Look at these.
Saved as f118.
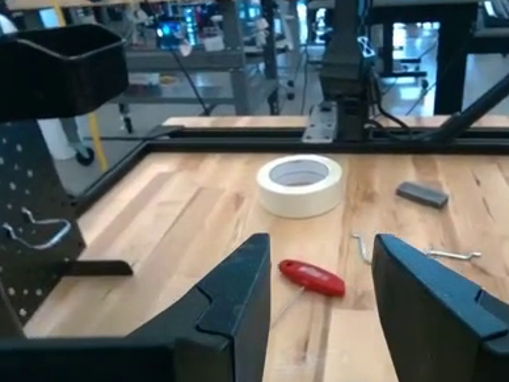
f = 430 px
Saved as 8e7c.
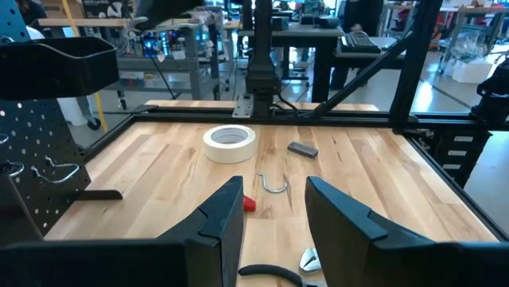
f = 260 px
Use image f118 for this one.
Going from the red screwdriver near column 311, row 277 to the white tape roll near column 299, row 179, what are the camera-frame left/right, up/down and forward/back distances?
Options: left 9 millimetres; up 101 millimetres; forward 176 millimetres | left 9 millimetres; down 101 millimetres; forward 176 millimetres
left 9 millimetres; up 101 millimetres; forward 176 millimetres

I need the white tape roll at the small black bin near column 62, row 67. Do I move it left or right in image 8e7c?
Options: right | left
left

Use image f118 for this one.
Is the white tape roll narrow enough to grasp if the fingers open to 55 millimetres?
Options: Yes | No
No

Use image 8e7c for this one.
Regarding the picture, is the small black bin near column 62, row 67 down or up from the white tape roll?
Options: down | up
up

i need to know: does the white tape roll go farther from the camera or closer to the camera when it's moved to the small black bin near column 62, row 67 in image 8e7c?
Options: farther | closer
closer

